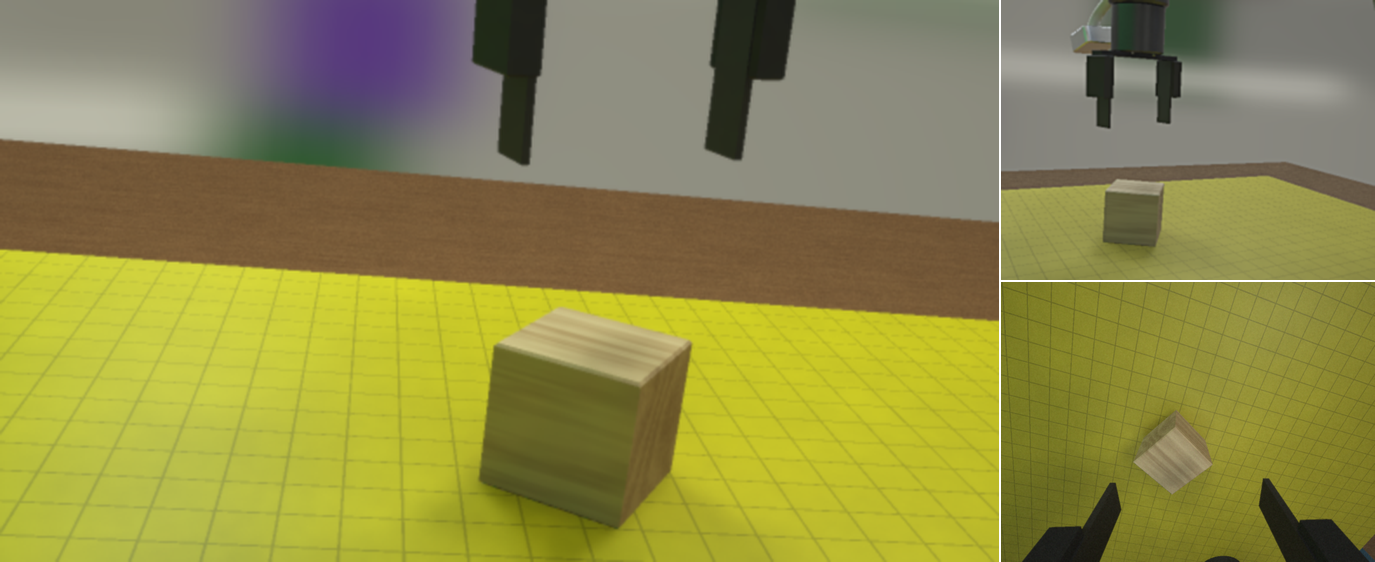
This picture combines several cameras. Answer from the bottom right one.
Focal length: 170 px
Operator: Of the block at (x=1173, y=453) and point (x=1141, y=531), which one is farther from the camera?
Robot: Point (x=1141, y=531)
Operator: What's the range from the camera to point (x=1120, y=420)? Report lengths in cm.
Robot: ~23 centimetres
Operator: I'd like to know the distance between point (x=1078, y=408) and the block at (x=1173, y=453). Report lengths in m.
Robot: ~0.14 metres
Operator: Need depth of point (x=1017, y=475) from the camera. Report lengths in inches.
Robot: ~10 inches
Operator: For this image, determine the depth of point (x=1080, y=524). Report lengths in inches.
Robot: ~12 inches
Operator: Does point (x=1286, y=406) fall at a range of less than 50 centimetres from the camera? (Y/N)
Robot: Y
